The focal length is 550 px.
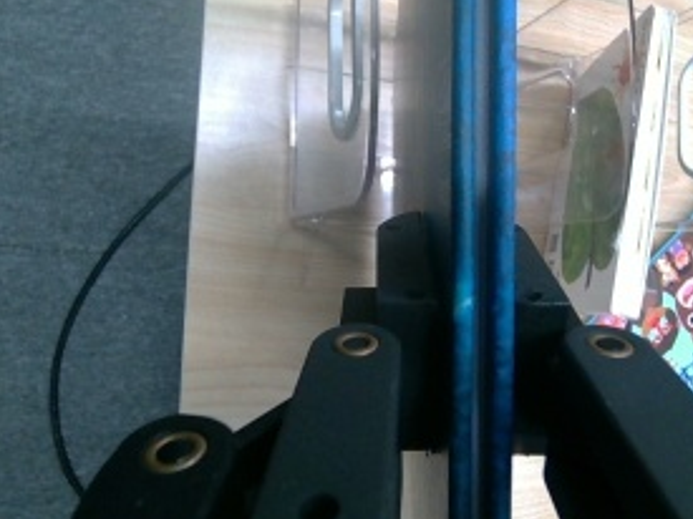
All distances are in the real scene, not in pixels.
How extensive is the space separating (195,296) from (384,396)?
29.1 cm

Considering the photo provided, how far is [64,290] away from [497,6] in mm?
951

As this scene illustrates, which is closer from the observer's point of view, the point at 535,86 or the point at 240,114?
the point at 240,114

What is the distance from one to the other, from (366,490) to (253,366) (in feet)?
1.015

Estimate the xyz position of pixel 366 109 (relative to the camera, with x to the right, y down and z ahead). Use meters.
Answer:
(0.009, -0.065, 0.235)

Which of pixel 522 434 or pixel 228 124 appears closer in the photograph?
pixel 522 434

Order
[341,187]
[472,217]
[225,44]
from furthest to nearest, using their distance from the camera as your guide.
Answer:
[225,44]
[341,187]
[472,217]

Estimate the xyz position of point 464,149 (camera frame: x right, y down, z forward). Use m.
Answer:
(0.017, -0.015, 0.076)

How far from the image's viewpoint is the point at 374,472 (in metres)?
0.053

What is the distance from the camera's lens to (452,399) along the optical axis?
77 mm

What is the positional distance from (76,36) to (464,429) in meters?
1.005

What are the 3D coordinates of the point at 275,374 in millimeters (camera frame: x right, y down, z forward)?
(-44, 73, 356)

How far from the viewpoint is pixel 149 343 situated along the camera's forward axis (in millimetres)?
936

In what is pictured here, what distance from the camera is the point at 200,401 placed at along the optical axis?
343 mm

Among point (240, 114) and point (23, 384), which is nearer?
point (240, 114)

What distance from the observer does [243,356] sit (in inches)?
13.75

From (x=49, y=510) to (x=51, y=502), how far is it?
1.2 cm

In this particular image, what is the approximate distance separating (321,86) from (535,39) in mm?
183

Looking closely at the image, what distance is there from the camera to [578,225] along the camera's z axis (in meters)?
0.346

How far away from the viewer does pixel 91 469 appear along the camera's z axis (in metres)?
0.916

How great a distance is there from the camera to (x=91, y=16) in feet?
2.953

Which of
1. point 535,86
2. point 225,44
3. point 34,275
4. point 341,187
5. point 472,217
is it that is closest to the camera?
point 472,217

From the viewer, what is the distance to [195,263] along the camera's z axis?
339 millimetres
